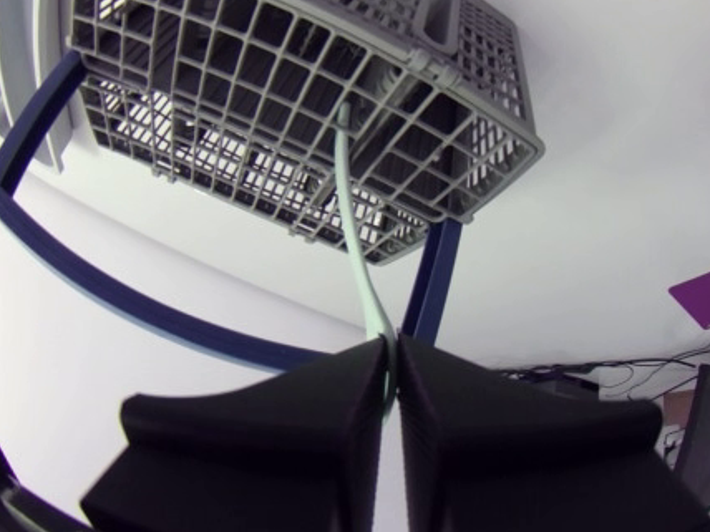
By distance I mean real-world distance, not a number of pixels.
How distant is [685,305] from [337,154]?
1.951ft

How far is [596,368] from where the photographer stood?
0.774m

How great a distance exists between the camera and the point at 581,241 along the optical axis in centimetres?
36.2

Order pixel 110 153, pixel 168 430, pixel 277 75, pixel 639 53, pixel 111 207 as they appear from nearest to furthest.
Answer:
pixel 168 430 → pixel 277 75 → pixel 639 53 → pixel 110 153 → pixel 111 207

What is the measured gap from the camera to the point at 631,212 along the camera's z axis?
0.980 feet

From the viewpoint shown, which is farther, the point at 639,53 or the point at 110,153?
the point at 110,153

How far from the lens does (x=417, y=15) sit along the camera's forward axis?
129 mm

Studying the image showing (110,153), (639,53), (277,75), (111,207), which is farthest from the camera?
(111,207)

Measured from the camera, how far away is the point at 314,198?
203 millimetres

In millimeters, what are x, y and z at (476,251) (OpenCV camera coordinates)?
(146, -17, 433)

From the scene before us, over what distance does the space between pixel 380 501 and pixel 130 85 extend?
0.806m

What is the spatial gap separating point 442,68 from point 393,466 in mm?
784

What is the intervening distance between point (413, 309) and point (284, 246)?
0.397 metres

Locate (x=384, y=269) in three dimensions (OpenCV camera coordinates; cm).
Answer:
(4.1, 0.5, 53.0)

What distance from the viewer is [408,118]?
137 millimetres

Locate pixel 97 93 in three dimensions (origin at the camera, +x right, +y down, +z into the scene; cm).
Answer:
(-15.0, -9.4, 16.0)

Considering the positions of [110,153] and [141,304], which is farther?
[110,153]

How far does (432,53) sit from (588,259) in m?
0.379

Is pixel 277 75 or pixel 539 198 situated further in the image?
pixel 539 198

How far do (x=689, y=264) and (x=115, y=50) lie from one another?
58.2 cm

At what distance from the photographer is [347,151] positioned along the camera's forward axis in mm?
156

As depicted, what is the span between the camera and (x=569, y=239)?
365mm

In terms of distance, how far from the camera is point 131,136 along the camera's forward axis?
0.616ft
